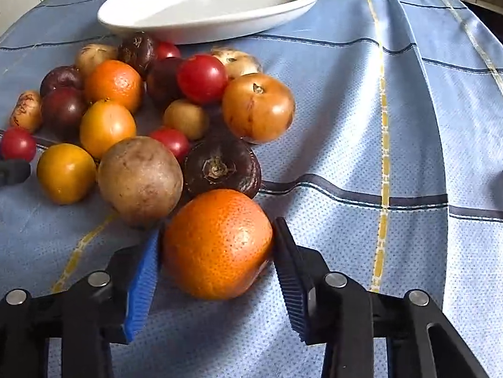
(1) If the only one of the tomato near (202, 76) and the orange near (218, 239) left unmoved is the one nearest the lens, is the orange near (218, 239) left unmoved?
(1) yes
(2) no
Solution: 1
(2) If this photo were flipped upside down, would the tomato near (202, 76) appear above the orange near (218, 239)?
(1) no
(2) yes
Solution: 1
